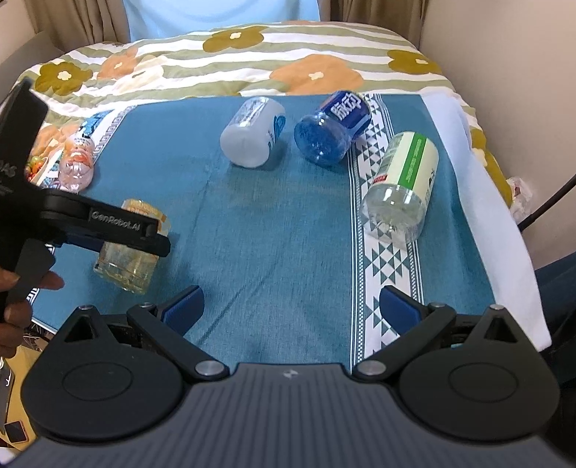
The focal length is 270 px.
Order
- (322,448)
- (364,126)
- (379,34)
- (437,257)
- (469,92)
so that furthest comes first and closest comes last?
1. (379,34)
2. (469,92)
3. (364,126)
4. (437,257)
5. (322,448)

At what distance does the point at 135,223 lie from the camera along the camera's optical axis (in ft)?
0.56

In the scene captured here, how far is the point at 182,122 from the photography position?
1.304ft

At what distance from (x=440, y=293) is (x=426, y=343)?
0.697 ft

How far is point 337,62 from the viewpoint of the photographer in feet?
2.60

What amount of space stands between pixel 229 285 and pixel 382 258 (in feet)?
0.51

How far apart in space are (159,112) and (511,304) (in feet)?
1.85

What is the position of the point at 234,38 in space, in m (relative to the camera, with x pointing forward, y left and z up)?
(0.919, 0.223, 0.810)

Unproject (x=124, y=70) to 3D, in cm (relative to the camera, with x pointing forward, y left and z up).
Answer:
(92.9, 75.5, 74.0)

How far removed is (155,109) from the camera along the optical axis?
0.43 m

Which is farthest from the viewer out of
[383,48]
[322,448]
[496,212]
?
[383,48]

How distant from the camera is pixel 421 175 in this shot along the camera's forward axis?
0.789ft

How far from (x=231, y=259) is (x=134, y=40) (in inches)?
72.91

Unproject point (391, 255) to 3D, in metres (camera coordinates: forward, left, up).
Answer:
(0.270, -0.106, -0.022)

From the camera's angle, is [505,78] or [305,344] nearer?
[305,344]

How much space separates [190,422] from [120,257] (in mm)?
218

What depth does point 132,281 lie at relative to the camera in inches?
8.76

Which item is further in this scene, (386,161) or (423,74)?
(423,74)

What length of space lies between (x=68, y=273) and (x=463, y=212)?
0.49 meters

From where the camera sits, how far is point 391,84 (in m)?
0.71

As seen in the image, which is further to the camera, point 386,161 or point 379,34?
point 379,34

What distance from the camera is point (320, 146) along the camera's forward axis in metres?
0.30

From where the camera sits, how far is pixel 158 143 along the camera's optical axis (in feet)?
1.23
